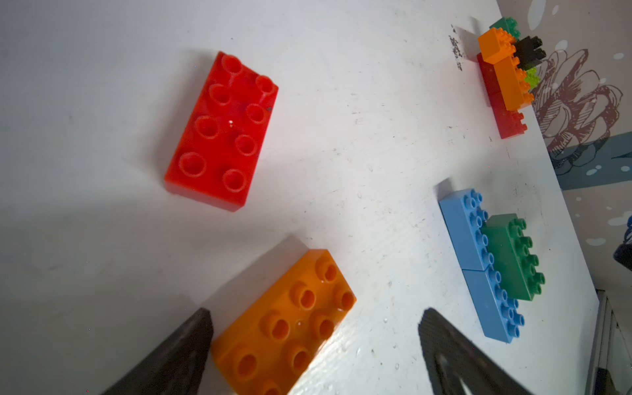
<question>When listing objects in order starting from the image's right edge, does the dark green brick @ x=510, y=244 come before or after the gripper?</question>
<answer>Before</answer>
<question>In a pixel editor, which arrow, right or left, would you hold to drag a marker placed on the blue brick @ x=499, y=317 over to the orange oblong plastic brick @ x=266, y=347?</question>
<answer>Left</answer>
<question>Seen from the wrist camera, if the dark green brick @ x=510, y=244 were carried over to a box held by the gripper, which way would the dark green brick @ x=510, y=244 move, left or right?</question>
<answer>Left</answer>
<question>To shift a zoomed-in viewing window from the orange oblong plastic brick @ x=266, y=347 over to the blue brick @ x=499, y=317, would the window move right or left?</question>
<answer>Right</answer>
